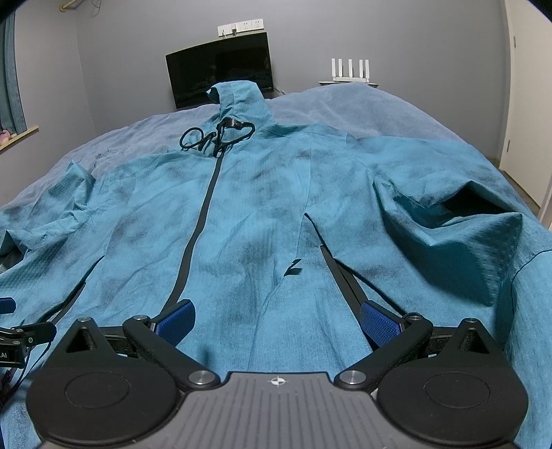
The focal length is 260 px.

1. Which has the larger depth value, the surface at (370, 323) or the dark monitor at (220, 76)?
The dark monitor at (220, 76)
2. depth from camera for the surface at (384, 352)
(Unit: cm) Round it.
7 cm
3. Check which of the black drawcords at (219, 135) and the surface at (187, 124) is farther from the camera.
The surface at (187, 124)
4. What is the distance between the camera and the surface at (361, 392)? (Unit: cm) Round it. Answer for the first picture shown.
5 cm
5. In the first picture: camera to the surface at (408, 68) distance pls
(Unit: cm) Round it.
162 cm
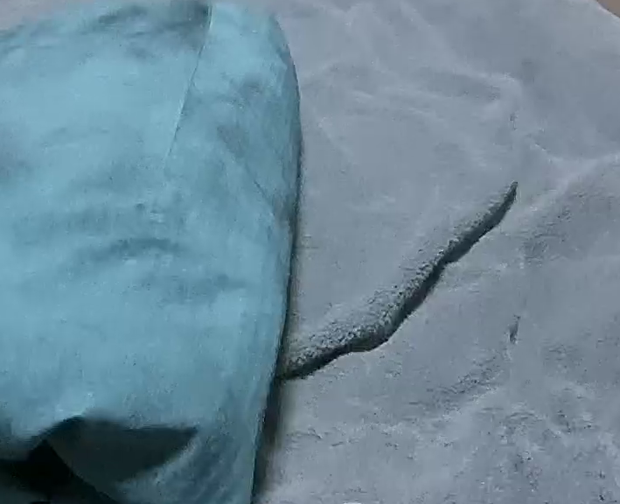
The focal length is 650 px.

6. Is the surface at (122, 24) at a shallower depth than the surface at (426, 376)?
Nope
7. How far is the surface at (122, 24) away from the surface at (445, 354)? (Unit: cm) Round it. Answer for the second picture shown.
27 cm
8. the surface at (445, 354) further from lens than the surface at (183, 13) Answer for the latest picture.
Nope
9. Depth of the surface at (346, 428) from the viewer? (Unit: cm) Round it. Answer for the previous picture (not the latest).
4 cm
